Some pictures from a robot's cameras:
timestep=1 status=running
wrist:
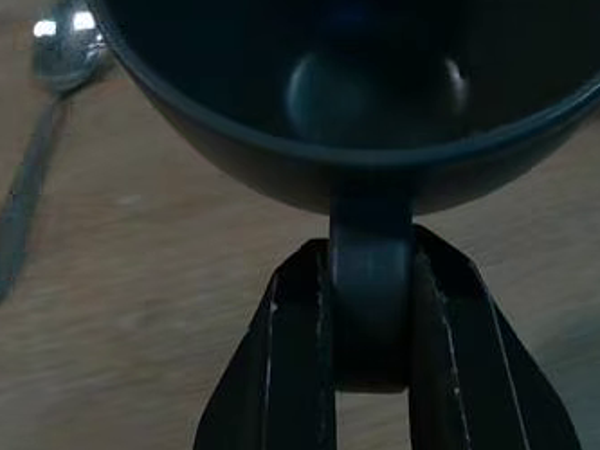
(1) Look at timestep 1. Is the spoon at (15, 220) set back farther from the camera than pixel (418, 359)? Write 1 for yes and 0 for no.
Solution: 1
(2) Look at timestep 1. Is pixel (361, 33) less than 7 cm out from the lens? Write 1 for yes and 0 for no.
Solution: 0
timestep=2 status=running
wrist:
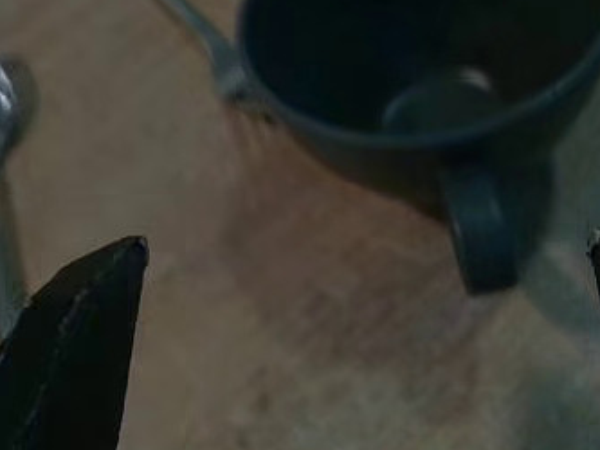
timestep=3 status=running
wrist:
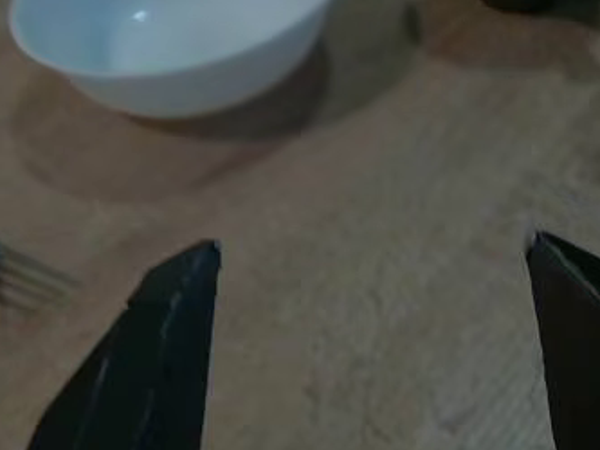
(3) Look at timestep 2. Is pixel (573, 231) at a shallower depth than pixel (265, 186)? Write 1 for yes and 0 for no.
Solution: 1
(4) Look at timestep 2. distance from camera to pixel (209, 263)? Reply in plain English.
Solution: 22.5 cm.
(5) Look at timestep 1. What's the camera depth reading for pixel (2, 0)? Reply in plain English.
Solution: That's 42.8 cm.
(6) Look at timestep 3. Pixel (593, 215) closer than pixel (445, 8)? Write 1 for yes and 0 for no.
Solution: 1
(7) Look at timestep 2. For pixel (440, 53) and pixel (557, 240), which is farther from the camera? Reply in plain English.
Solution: pixel (440, 53)
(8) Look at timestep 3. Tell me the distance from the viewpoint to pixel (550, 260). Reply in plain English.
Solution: Maybe 10.2 cm.
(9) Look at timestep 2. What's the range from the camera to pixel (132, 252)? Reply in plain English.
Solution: It's roughly 9.9 cm from the lens.
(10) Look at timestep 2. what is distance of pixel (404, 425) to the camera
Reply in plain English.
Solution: Maybe 18.4 cm.
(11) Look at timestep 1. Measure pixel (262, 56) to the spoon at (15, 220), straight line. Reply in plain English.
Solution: Roughly 19.3 cm in a straight line.
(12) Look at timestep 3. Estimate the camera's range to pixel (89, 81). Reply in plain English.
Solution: Approximately 28.1 cm.
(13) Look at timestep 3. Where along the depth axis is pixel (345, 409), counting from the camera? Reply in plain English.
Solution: Depth: 22.3 cm.
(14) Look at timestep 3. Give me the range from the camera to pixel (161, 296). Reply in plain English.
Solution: Roughly 9.1 cm.
